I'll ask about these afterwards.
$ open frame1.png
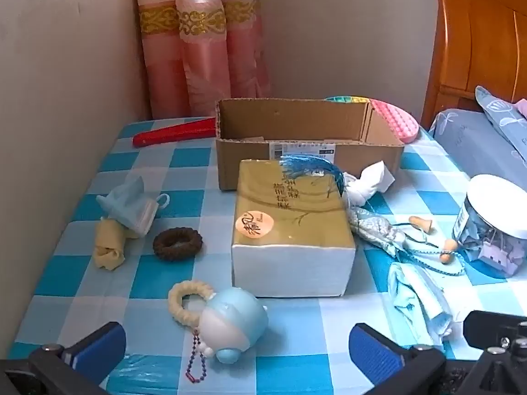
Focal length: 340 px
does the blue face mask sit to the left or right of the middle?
left
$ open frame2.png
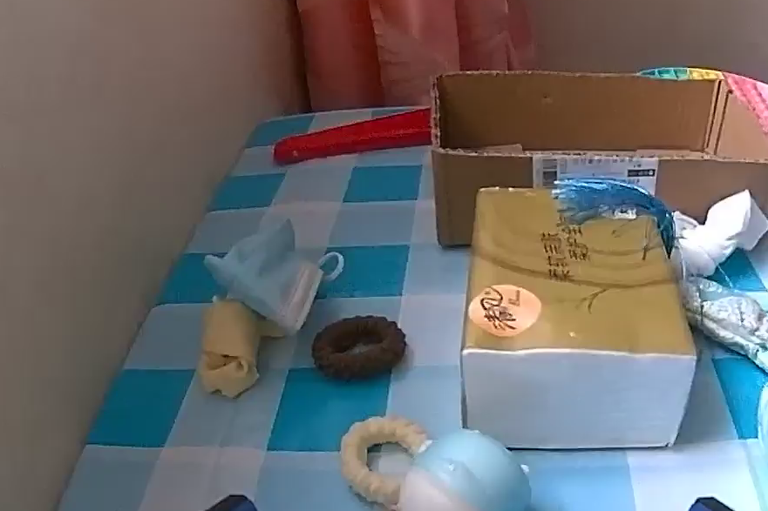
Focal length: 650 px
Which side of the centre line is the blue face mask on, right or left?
left
